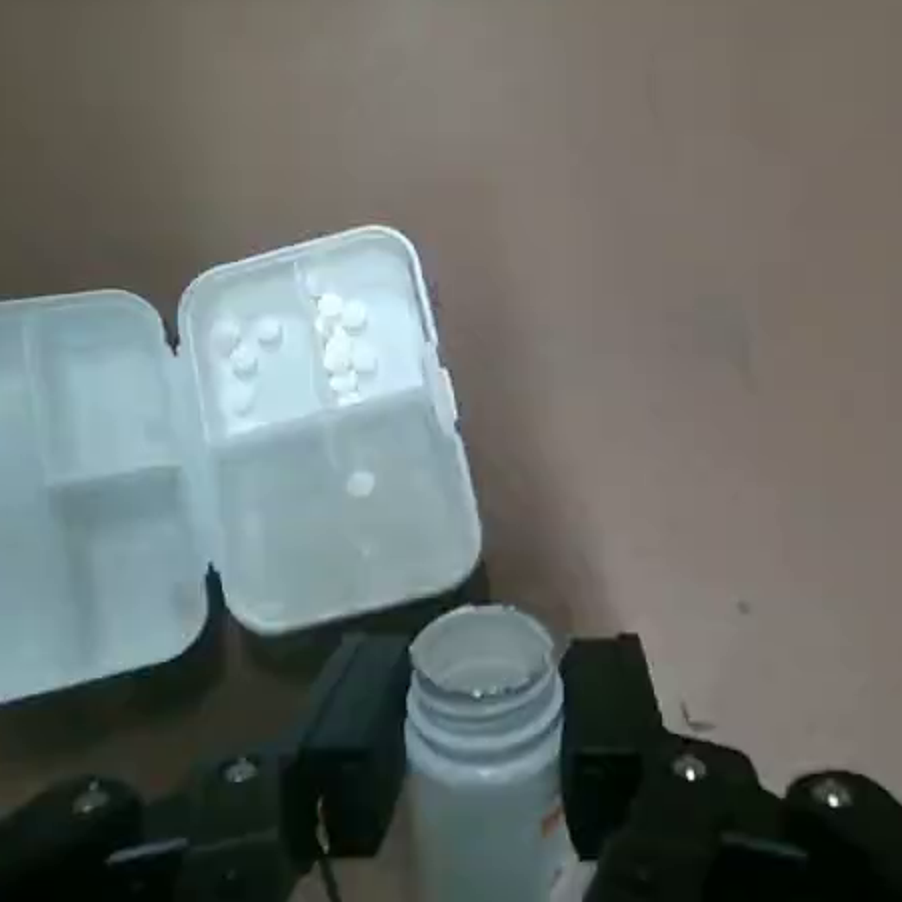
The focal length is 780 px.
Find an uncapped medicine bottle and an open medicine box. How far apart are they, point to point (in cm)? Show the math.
Uncapped medicine bottle: pixel (483, 689), depth ≈ 12.0 cm
Open medicine box: pixel (325, 545), depth ≈ 21.6 cm
Difference across the image ≈ 5.2 cm
Depth difference = 21.6 − 12.0 = 9.6 cm
Total distance = √(difference across the image² + depth difference²) = √(5.2² + 9.6²) = 10.9 cm
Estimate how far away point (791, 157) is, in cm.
26.9
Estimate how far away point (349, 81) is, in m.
0.263
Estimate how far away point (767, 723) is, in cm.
23.5
